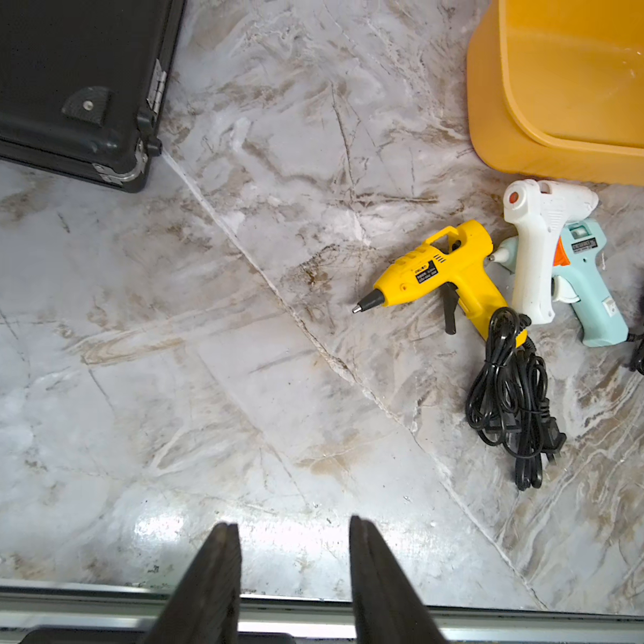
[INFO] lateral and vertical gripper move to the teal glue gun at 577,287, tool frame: Right by 25 centimetres / down by 2 centimetres
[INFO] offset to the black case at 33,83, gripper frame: Left by 17 centimetres / up by 12 centimetres / forward by 21 centimetres
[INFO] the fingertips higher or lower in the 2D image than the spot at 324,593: Higher
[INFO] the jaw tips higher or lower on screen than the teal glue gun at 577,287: Lower
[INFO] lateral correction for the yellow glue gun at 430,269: Right
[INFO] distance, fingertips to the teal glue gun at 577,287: 35 centimetres
